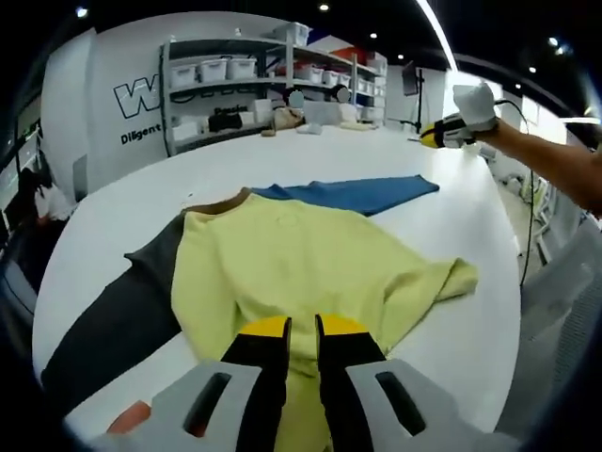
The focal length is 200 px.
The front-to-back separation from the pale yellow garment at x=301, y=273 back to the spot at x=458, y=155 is 26.6 inches.
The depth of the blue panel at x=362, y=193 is 14.4 inches.
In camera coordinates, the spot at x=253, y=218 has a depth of 11.3 inches.
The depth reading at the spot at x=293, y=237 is 10.0 inches.
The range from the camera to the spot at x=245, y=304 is 6.0 inches.
